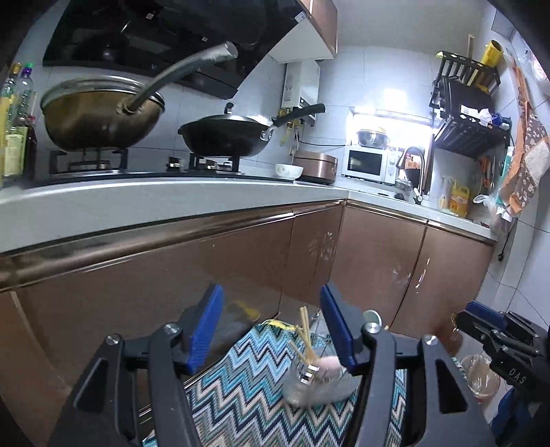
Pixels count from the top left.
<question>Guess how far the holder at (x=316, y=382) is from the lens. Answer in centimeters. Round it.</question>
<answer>The depth is 24 centimeters.</answer>
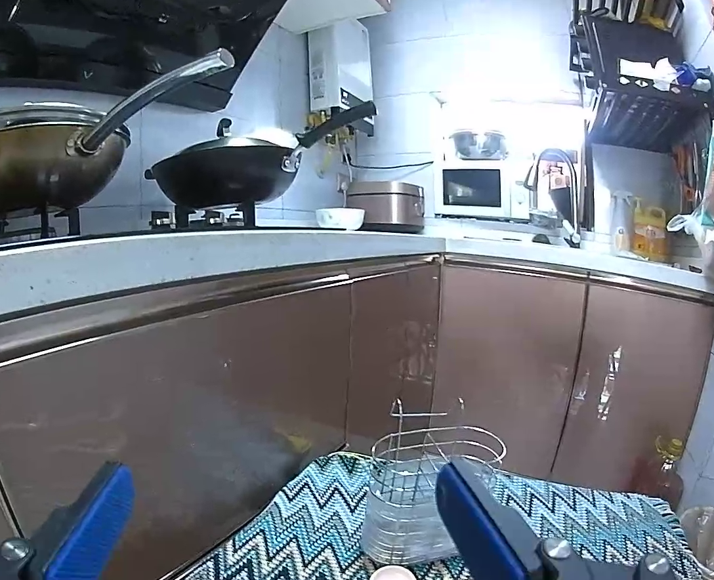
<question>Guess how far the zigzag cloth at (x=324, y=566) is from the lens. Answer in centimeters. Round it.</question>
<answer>The depth is 36 centimeters.</answer>
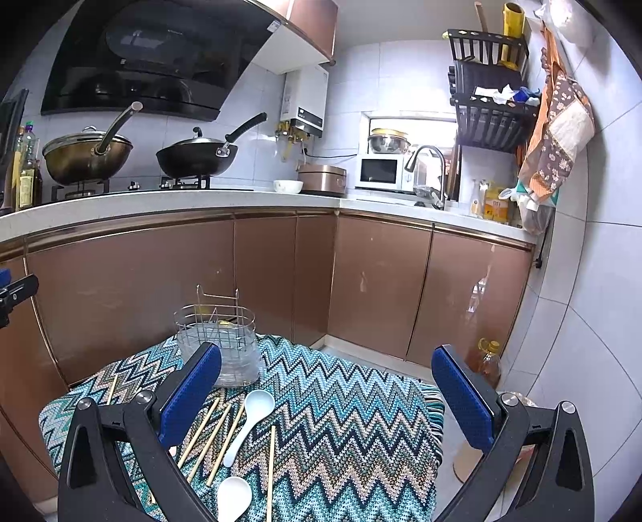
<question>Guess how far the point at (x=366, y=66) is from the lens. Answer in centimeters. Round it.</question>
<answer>The depth is 137 centimeters.</answer>
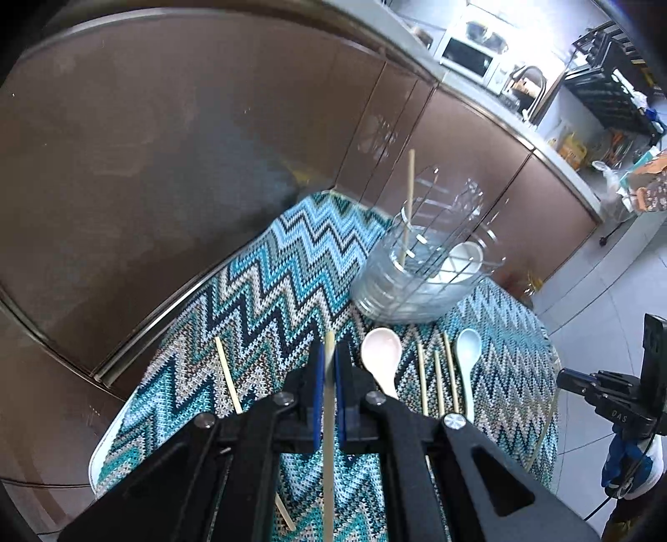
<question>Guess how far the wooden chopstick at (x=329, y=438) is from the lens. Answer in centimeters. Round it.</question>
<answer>The depth is 11 centimeters.</answer>
